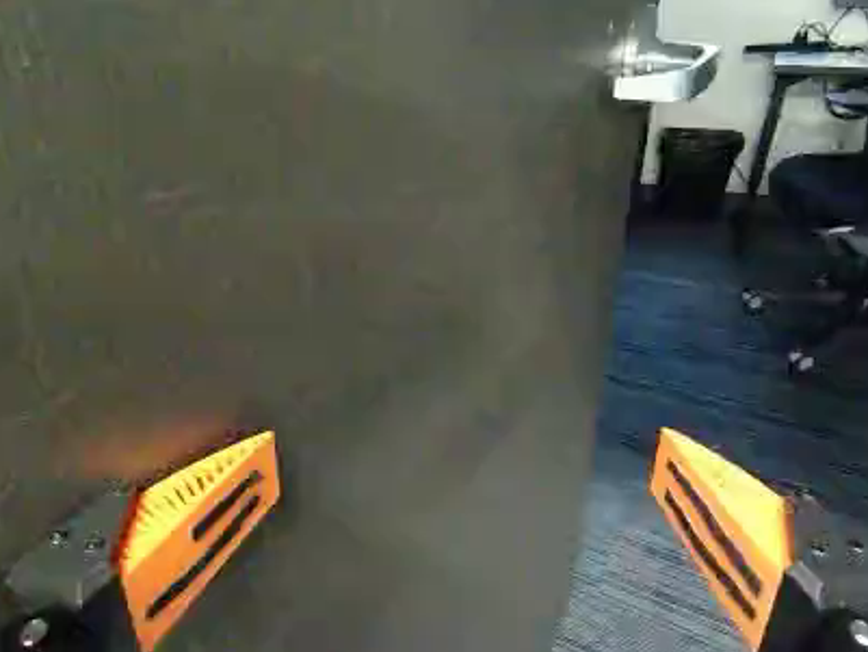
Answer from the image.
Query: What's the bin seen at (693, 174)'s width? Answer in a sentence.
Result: For the bin seen at (693, 174), the width is 32 centimeters.
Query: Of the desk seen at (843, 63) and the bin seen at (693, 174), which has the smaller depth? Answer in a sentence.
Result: Comparing the desk seen at (843, 63) with the bin seen at (693, 174), the nearer to the camera is the desk.
